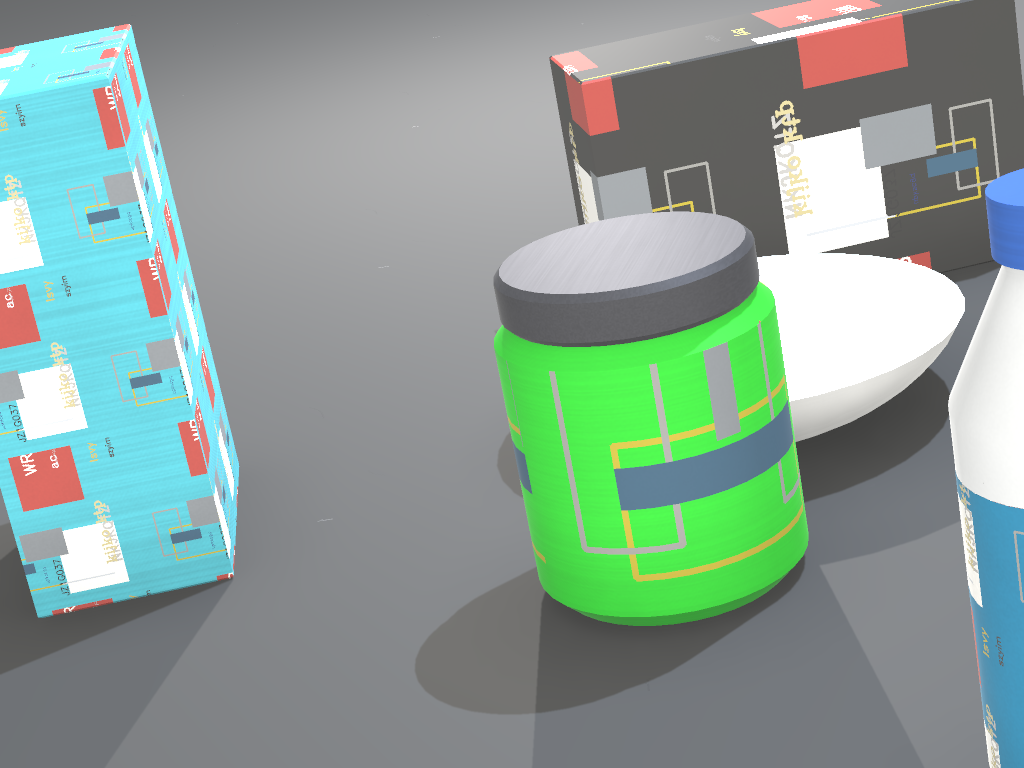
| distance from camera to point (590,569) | 22 inches. |
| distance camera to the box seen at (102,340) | 24 inches. |
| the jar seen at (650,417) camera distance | 21 inches. |
